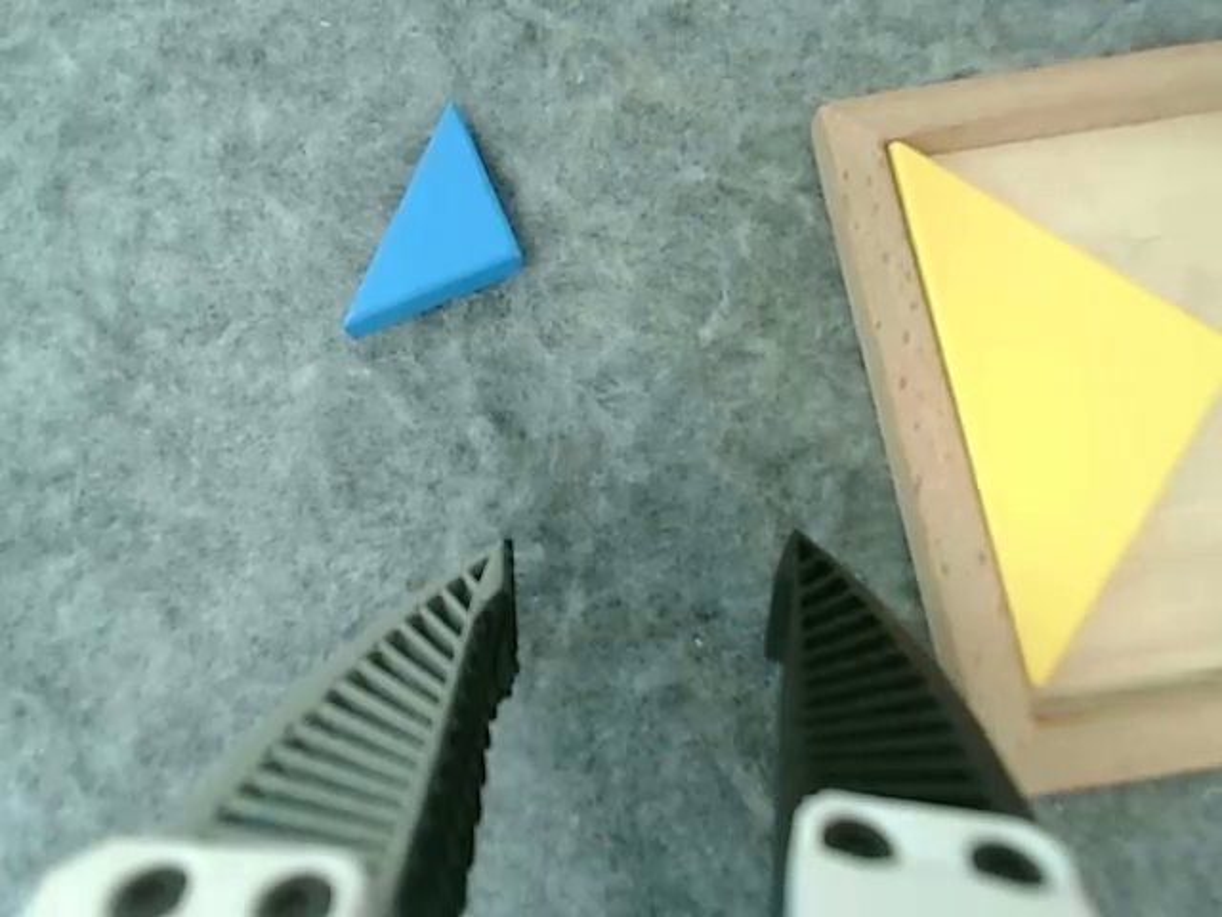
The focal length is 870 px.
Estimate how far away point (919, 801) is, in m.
0.079
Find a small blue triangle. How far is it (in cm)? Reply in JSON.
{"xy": [436, 230], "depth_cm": 15.3}
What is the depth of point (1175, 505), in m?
0.133
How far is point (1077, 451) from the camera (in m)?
0.136
